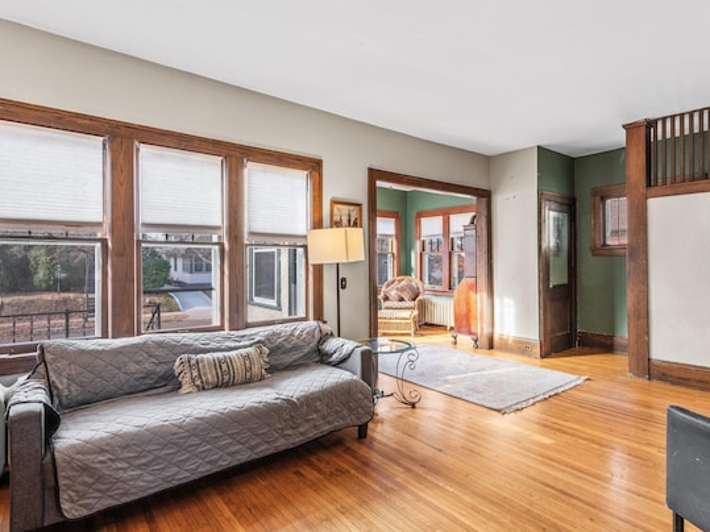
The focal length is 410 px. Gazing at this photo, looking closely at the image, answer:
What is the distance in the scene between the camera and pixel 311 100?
13.1 feet

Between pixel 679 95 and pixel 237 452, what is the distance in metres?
4.91

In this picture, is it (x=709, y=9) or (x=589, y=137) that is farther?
(x=589, y=137)

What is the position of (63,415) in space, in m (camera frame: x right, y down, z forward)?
(-1.66, 0.85, 2.43)

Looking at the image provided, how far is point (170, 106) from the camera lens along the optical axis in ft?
11.0

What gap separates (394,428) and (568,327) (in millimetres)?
4066

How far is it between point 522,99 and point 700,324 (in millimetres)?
2977

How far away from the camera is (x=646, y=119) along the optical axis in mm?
4376

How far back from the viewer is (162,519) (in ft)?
7.24

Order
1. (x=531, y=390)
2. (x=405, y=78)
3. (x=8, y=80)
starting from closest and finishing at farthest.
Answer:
(x=8, y=80) → (x=405, y=78) → (x=531, y=390)

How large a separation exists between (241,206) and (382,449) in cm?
236

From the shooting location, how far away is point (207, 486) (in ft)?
8.30

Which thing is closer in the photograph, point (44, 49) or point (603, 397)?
point (44, 49)

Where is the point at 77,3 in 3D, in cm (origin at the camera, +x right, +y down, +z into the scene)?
(-170, -162, 256)

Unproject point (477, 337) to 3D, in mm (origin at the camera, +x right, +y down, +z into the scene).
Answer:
(1882, 1096, 6149)

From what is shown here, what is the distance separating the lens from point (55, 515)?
2012 millimetres

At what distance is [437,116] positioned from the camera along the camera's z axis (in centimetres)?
440

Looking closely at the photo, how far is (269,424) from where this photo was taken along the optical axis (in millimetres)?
2589

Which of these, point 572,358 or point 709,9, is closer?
point 709,9

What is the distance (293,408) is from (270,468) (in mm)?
431

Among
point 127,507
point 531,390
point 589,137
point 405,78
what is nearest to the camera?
point 127,507

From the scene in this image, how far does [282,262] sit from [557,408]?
2959 millimetres

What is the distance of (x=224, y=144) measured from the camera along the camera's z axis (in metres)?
3.61
